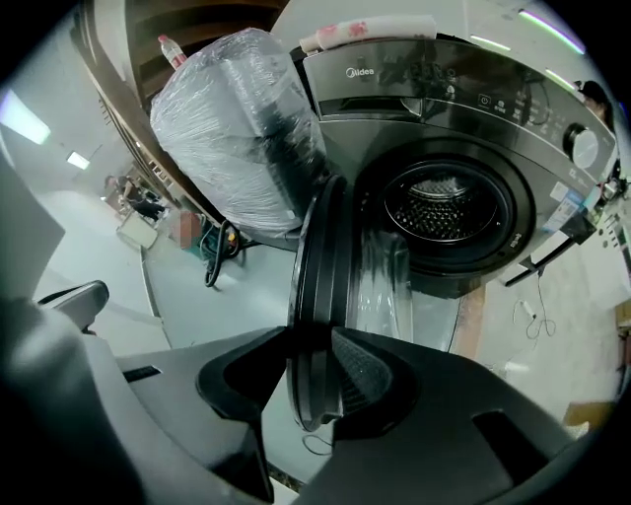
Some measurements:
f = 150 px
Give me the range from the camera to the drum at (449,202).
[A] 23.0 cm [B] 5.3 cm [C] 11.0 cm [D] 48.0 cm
D
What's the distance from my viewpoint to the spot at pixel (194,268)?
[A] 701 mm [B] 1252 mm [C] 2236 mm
B
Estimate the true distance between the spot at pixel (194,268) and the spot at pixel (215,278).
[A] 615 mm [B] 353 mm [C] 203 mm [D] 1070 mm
A
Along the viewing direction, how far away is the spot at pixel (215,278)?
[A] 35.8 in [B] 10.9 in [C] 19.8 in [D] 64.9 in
A
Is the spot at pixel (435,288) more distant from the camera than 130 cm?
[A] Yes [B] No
B
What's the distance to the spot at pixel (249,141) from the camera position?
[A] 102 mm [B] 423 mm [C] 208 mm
B
